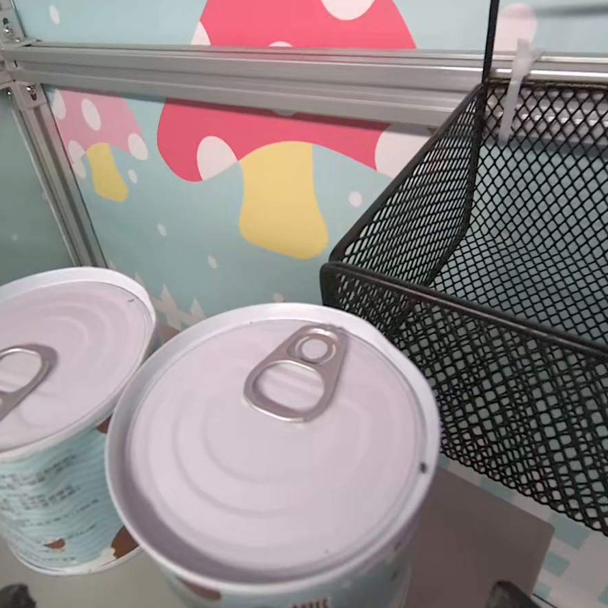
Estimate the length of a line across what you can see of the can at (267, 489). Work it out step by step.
Actual size ≈ 6.7 cm
Edges: (106, 452), (415, 523)
Apparent size = √((415 - 106)² + (523 - 452)²) = 317 px
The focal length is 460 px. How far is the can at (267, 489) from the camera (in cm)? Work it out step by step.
Distance from the camera = focal length · actual size / apparent size = 460 · 6.7 / 317 = 9.7 cm
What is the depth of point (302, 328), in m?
0.13
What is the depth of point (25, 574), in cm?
15.3
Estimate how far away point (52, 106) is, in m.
0.57
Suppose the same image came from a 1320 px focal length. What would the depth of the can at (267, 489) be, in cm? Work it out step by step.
Distance from the camera = focal length · actual size / apparent size = 1320 · 6.7 / 317 = 27.9 cm
